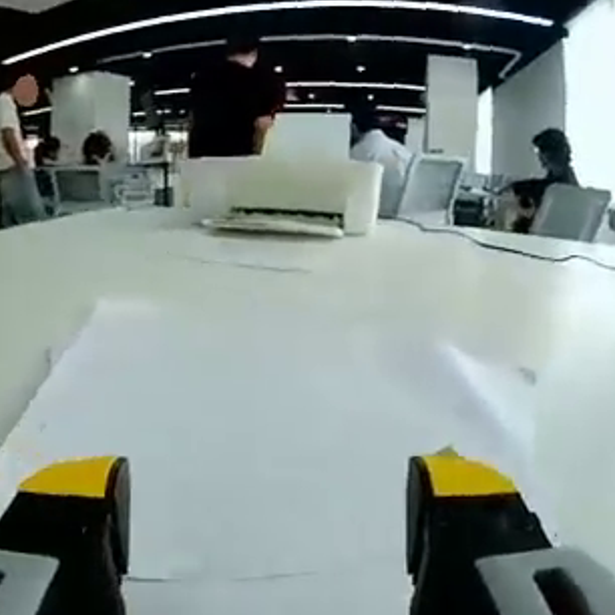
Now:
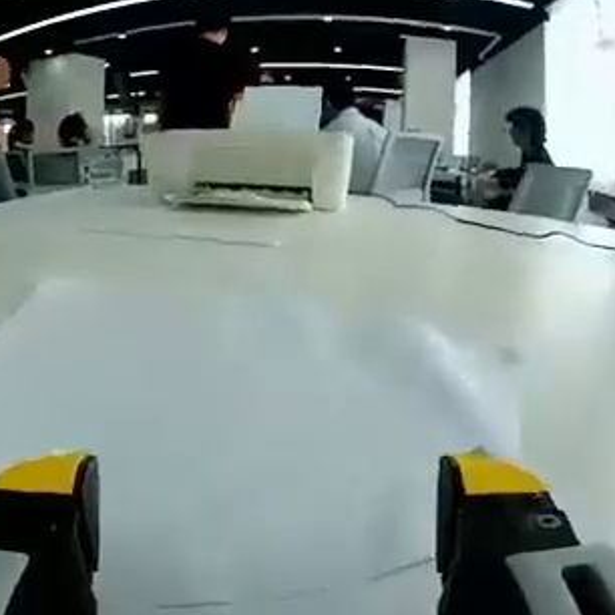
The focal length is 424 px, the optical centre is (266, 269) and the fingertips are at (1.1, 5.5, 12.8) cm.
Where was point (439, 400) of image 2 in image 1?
[459, 416]
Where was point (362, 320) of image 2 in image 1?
[391, 341]
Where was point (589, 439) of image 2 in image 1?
[601, 452]
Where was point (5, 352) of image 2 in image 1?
[77, 372]
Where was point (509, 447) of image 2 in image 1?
[524, 460]
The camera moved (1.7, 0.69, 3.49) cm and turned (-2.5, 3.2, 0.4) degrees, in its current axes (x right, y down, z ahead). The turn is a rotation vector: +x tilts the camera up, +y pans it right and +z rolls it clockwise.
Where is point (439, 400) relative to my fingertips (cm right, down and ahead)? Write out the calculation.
Match in image 1: (459, 416)
Lens distortion: too large to triangulate
Estimated depth ~ 19.6 cm
Right of the camera ~ 8.8 cm
Down from the camera ~ 6.7 cm
From the fingertips = (right, down, depth) - fingertips = (8.8, 6.7, 19.6) - (1.1, 5.5, 12.8) = (7.7, 1.2, 6.8) cm
If I closed now, would that point be between the fingertips? no
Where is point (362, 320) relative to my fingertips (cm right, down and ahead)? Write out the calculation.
Match in image 1: (391, 341)
Lens distortion: small
Without the rotation = (391, 341) rotated by (2.5, -3.2, -0.4) degrees = (365, 320)
Disparity in x = 365 - 362 = 3 px, too small to triangulate
Estimated depth ~ 30.0 cm
Right of the camera ~ 7.0 cm
Down from the camera ~ 3.7 cm
From the fingertips = (right, down, depth) - fingertips = (7.0, 3.7, 30.0) - (1.1, 5.5, 12.8) = (5.9, -1.8, 17.2) cm
If I closed now, would that point be between the fingertips? no
